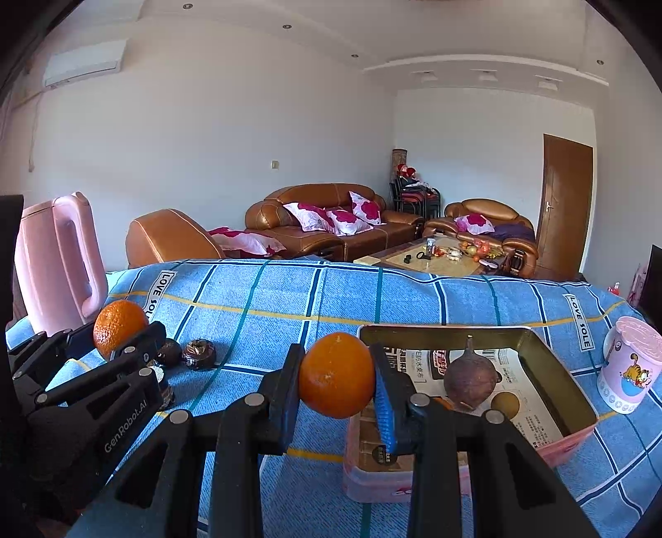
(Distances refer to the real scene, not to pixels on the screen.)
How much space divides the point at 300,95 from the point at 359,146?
1.252m

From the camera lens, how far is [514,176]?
290.6 centimetres

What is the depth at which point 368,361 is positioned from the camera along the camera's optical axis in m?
0.100

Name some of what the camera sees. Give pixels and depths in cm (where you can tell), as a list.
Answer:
- tin box (579, 397)
- worktop (265, 306): 30.2 cm

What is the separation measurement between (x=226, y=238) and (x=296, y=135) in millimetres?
1911

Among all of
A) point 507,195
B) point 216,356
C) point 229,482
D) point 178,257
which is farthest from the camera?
point 507,195

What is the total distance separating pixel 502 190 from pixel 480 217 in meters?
0.877

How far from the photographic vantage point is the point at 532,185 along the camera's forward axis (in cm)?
275.5

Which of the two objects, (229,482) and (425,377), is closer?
(229,482)

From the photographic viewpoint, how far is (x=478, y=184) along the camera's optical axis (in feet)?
10.878

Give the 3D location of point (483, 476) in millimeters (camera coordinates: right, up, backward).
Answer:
(41, -53, -46)

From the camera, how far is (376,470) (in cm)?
14.1

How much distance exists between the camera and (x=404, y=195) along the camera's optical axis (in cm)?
359.9

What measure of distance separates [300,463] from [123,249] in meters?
2.274

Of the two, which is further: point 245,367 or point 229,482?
point 245,367

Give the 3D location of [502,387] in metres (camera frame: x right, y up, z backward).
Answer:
(0.172, -0.104, -0.201)

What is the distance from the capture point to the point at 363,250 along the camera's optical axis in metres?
2.337

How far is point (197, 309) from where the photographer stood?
0.973 feet
